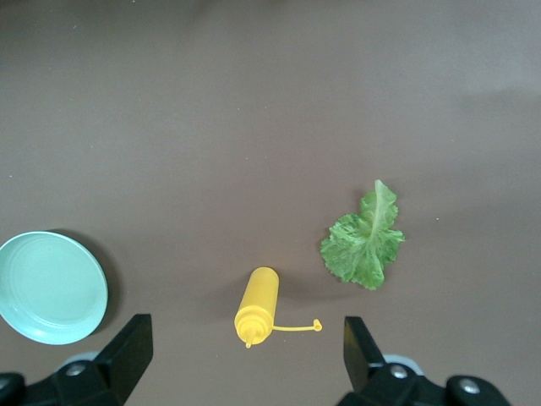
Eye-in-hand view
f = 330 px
With respect to the gripper tips, the lateral displacement of the leaf seen at [361, 244] is 6 in right.
The leaf seen at [361, 244] lies ahead of the gripper tips, along the gripper axis, by 13 in.
Along where the gripper points, the separation between its tips and the yellow squeeze bottle seen at [254, 319] is 8 in.
